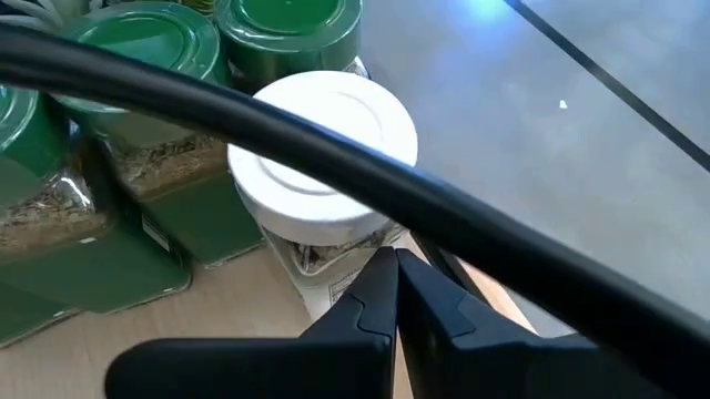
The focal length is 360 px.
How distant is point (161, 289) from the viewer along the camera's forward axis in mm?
160

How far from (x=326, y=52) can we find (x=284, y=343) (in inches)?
3.41

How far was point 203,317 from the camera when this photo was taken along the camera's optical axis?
166 millimetres

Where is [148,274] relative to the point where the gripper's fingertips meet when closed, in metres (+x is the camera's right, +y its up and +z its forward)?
(-0.096, -0.011, 0.036)

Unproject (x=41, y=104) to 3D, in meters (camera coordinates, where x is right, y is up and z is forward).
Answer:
(-0.077, 0.024, 0.087)

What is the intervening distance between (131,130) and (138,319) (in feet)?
0.366

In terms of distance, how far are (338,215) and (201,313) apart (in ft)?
0.414

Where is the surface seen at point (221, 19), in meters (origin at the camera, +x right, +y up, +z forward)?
(-0.039, 0.052, 0.102)

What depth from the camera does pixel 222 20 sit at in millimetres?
102

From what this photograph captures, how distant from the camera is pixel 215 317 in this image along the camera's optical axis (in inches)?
6.56

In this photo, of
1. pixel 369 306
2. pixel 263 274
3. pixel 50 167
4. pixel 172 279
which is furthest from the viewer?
pixel 263 274

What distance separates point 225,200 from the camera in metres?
0.133

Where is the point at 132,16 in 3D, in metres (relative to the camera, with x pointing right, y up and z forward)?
(-0.063, 0.052, 0.099)

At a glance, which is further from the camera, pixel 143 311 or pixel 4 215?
pixel 143 311

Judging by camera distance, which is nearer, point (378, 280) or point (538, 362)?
point (538, 362)

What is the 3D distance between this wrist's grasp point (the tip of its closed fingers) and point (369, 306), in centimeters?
4.2

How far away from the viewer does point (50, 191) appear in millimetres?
99

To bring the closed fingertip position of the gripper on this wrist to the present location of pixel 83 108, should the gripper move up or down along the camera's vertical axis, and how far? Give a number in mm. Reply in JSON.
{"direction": "up", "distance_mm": 41}

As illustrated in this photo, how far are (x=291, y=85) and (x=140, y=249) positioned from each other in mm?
89

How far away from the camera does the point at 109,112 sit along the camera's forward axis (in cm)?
8.5

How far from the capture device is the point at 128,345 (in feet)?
0.519

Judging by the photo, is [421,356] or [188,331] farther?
[188,331]

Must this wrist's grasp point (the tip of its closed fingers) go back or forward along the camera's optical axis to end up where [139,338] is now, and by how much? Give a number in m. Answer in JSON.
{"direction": "forward", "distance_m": 0.050}

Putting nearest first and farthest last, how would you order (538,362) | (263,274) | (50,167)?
(538,362) → (50,167) → (263,274)

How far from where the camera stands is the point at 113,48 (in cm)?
9.3
